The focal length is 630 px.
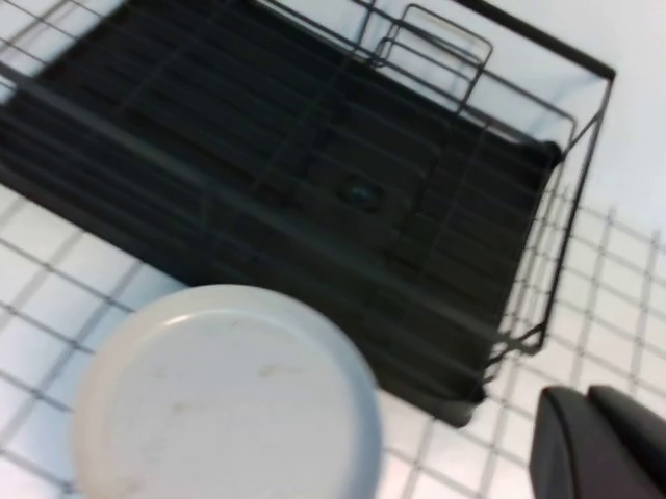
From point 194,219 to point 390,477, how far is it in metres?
0.253

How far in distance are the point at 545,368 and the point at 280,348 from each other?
0.803 ft

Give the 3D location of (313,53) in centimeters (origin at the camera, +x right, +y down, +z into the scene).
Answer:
(-1.1, -21.3, 66.1)

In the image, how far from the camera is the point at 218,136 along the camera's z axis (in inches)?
22.62

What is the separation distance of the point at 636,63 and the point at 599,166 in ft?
0.396

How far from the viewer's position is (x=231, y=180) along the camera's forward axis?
0.555m

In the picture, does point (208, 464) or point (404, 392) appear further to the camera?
point (404, 392)

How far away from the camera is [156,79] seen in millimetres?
590

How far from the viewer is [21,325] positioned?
0.437 metres

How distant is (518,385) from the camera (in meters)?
0.533

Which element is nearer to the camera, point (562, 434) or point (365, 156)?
point (562, 434)

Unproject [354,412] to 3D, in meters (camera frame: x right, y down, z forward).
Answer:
(0.021, 0.110, 0.446)

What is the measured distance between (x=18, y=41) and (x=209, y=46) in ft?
0.564

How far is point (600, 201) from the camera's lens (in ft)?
2.211

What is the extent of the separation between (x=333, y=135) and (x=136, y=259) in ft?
0.764

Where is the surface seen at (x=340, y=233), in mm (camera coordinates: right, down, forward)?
(14, -21, 559)

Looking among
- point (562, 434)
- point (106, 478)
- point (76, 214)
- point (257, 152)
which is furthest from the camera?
point (257, 152)

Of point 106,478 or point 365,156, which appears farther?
point 365,156

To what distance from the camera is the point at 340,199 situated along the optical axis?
0.582 meters

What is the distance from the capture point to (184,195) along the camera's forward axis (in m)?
0.527

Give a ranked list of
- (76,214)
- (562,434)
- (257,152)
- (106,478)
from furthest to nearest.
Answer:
(257,152) > (76,214) > (106,478) > (562,434)

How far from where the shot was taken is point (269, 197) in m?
0.558

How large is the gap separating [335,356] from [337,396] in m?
0.029
